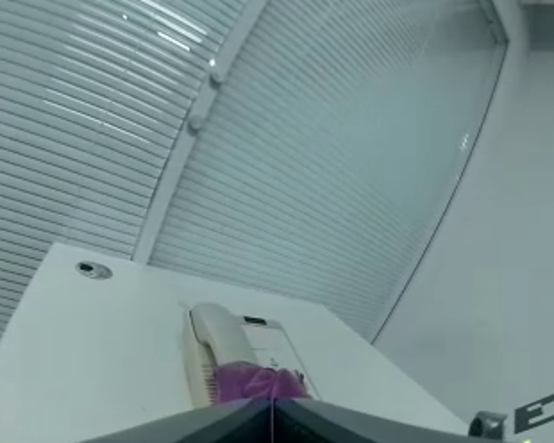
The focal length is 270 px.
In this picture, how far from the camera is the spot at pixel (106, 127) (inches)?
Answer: 19.0 inches
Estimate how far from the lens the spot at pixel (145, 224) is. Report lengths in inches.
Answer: 22.2 inches
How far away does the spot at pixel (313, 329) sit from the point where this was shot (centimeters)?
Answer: 66.3 centimeters
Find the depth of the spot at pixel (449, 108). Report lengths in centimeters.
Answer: 94.1 centimeters
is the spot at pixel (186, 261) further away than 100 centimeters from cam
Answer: no
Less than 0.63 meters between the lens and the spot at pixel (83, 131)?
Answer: yes
